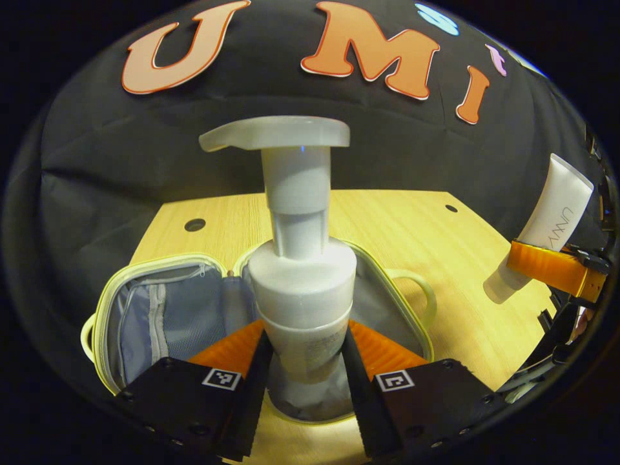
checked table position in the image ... not in view
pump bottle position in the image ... (301,284)
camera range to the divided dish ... not in this picture
